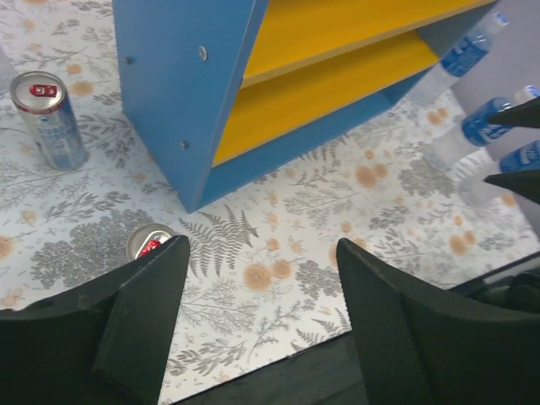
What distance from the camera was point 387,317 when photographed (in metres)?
0.090

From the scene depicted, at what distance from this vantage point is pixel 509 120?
41.9 centimetres

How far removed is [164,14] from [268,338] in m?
0.396

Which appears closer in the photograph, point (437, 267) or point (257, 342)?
point (257, 342)

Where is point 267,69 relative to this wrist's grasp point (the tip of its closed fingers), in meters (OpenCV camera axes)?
(0.005, -0.126, 0.113)

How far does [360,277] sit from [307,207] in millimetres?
439

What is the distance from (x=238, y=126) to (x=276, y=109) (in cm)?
6.2

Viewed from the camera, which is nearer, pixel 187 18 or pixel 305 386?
pixel 187 18

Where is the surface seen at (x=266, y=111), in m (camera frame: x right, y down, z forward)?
(0.004, -0.118, 0.416)

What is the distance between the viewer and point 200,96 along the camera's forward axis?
0.963 feet

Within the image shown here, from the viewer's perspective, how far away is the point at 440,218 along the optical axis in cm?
63.6

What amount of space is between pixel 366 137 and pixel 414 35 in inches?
7.71

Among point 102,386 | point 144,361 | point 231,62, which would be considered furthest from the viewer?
point 231,62

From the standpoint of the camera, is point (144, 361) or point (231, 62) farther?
point (231, 62)

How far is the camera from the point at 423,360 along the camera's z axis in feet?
0.229

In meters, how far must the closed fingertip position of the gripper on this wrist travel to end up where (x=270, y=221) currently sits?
0.372

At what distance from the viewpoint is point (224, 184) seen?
509 mm

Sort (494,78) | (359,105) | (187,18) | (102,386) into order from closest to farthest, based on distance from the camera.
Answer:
1. (102,386)
2. (187,18)
3. (359,105)
4. (494,78)

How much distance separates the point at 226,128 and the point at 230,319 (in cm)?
25.0

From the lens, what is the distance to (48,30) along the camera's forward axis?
1.739 ft

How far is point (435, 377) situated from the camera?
0.066 m

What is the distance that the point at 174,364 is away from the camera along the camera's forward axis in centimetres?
40.4

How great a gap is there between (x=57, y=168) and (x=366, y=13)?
1.390 feet

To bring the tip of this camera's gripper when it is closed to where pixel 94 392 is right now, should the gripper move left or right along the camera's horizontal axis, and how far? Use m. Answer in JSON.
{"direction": "left", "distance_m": 0.037}

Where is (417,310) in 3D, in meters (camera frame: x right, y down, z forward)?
(0.034, 0.023, 0.073)

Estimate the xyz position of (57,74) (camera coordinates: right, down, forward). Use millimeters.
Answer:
(-317, -202, 505)

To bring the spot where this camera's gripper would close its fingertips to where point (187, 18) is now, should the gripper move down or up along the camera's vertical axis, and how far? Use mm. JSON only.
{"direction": "up", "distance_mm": 162}
